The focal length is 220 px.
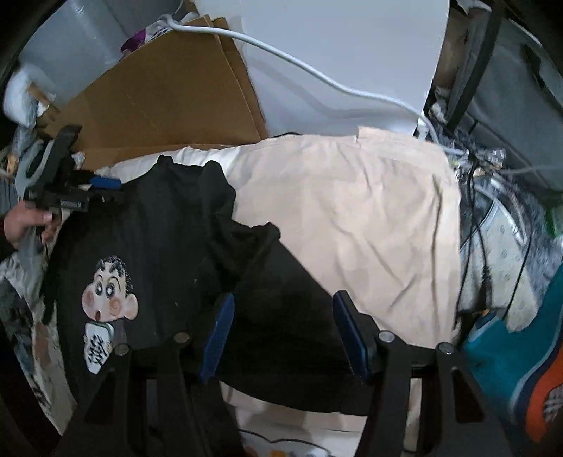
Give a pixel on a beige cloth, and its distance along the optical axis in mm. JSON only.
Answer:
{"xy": [352, 218], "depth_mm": 195}

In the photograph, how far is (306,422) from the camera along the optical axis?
156 millimetres

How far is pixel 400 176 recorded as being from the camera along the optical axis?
190 mm

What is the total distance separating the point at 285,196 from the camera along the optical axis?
206mm

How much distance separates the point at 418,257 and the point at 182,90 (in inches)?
13.66

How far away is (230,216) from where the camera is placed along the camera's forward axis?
20.0 centimetres

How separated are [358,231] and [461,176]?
0.227 m

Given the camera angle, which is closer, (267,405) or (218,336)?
(218,336)

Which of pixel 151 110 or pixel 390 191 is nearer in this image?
pixel 390 191

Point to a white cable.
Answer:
[317, 73]

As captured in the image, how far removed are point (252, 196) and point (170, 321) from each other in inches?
7.04

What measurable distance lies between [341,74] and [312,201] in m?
0.140

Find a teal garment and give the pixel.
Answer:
(510, 359)

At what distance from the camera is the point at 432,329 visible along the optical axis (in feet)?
0.489

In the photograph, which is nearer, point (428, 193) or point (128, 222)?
point (428, 193)

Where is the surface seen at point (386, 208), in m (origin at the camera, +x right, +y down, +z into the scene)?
(0.100, -0.028, 0.190)

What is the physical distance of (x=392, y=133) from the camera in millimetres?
210

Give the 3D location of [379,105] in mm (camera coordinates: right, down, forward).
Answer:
(109, -150, 193)

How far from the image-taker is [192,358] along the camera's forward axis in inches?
2.63

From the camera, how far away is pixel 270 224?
0.605 ft
